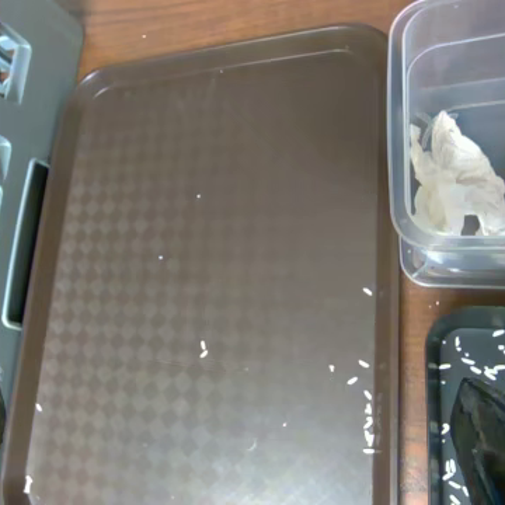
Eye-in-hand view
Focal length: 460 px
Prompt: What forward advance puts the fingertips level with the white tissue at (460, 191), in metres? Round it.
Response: 0.20 m

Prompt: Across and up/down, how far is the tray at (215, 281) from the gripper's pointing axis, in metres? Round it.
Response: 0.01 m left; 0.09 m down

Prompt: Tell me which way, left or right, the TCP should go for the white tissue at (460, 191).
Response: Right

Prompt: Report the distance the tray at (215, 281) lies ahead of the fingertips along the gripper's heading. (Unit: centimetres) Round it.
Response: 23 cm

